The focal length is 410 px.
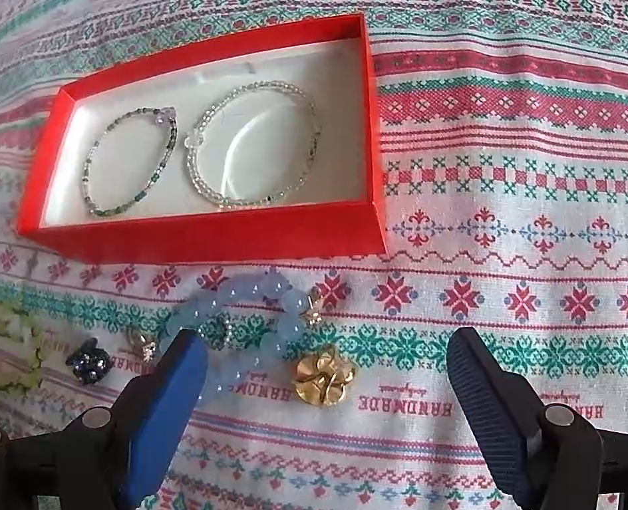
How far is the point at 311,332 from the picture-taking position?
0.179m

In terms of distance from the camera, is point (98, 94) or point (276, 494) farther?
point (98, 94)

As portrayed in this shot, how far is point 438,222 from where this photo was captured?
178 millimetres

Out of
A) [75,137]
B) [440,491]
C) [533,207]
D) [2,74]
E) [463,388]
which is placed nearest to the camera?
[463,388]

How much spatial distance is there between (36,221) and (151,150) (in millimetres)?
76

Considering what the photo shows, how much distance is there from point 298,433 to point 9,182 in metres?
0.268

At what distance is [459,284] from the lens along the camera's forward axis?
0.164 meters

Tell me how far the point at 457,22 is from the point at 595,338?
185mm

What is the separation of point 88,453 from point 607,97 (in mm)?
257

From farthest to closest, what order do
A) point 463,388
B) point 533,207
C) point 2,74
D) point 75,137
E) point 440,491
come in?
point 2,74
point 75,137
point 533,207
point 440,491
point 463,388

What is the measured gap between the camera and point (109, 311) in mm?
206

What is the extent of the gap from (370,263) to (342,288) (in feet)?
0.054

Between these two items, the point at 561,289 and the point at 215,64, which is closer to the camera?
the point at 561,289

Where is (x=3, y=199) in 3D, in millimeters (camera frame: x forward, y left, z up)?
(238, 230, 37)

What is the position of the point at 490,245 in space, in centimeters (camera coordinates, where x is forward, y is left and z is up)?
(16.5, -7.6, 0.3)

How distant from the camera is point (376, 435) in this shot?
0.523 ft

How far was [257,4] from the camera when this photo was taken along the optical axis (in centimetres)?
22.9

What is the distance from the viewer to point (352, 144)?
0.514ft

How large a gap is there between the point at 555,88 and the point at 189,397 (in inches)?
8.53

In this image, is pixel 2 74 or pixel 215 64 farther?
pixel 2 74

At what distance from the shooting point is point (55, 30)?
27.8 centimetres

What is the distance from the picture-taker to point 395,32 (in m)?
0.204

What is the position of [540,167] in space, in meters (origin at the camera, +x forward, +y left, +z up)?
(0.169, -0.106, 0.040)
